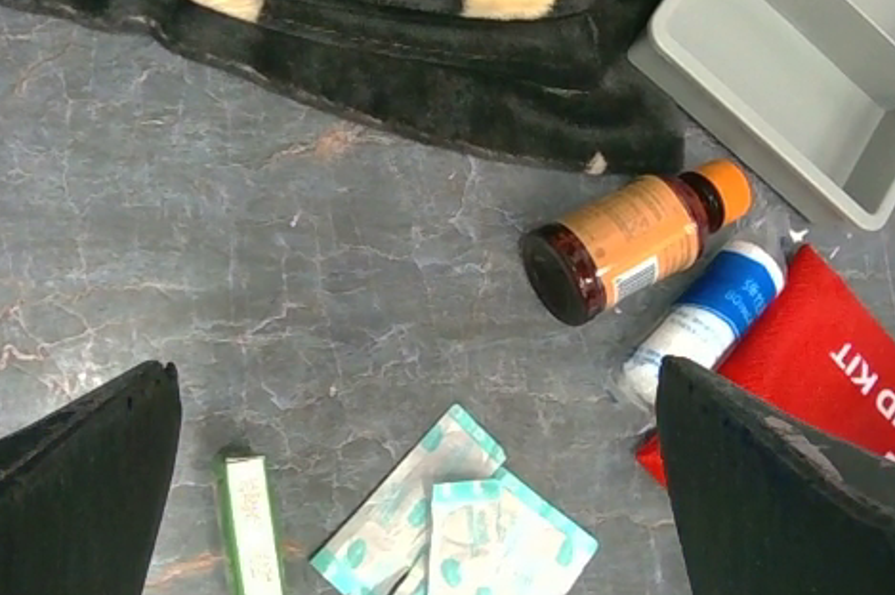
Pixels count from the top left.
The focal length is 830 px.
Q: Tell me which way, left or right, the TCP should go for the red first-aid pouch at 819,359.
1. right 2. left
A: 1
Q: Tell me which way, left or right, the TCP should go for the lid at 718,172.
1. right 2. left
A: 1
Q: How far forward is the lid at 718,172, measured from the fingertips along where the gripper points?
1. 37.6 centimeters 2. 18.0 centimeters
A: 2
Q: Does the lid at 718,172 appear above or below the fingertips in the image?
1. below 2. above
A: 2
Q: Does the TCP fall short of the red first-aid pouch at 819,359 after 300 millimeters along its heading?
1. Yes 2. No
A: 2
